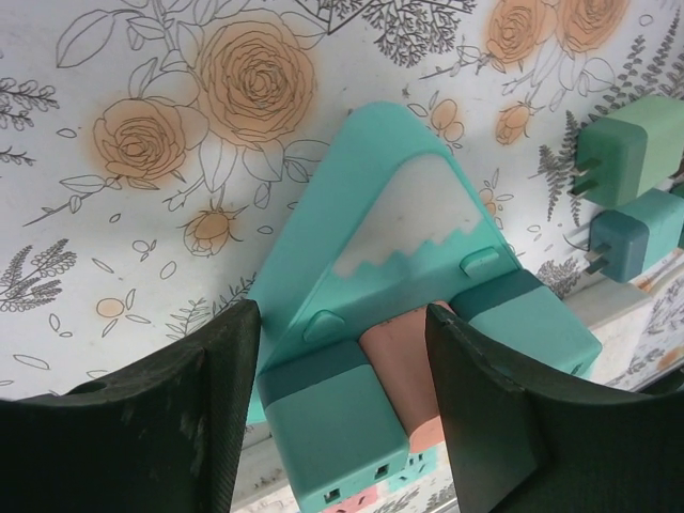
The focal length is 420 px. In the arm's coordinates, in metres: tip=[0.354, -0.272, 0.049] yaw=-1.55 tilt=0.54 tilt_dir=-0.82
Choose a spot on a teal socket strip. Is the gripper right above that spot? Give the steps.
Teal socket strip: pixel (331, 422)
Spot straight below the gripper: (341, 310)
Error right in the picture ~ -0.015 m
Error up in the picture ~ -0.025 m
Picture right, in the arm's axes = (cos(yaw), sin(yaw)) = (cos(-1.55), sin(-1.55)) = (0.021, -1.000)
Picture up, in the arm's axes = (-sin(yaw), cos(yaw)) = (1.000, 0.021)
Move = error right * picture right + error up * picture up = -0.015 * (0.021, -1.000) + (-0.025) * (1.000, 0.021) = (-0.025, 0.014) m
Goal = tip + move = (0.354, -0.272) + (-0.025, 0.014) = (0.329, -0.258) m
Distance to move = sqrt((-0.025)**2 + 0.014**2) = 0.029 m
Lined up (within 0.02 m)? 0.029 >= 0.02, so no
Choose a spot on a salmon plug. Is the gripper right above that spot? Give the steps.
Salmon plug: pixel (415, 370)
Spot straight below the gripper: (341, 310)
Error right in the picture ~ 0.019 m
Error up in the picture ~ -0.016 m
Picture right, in the arm's axes = (cos(yaw), sin(yaw)) = (cos(-1.55), sin(-1.55)) = (0.021, -1.000)
Picture up, in the arm's axes = (-sin(yaw), cos(yaw)) = (1.000, 0.021)
Move = error right * picture right + error up * picture up = 0.019 * (0.021, -1.000) + (-0.016) * (1.000, 0.021) = (-0.016, -0.019) m
Goal = tip + move = (0.354, -0.272) + (-0.016, -0.019) = (0.338, -0.291) m
Distance to move = sqrt((-0.016)**2 + (-0.019)**2) = 0.025 m
Lined up (within 0.02 m)? 0.025 >= 0.02, so no
